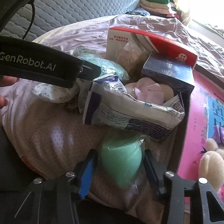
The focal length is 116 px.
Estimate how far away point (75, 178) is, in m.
0.07
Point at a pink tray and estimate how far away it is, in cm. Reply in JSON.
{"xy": [194, 125], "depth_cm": 15.7}
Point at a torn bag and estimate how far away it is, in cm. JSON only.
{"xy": [133, 115], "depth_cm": 10.4}
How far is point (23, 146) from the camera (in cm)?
12.7
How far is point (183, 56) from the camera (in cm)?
16.0
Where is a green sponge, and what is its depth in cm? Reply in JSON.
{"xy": [121, 162], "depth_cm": 9.5}
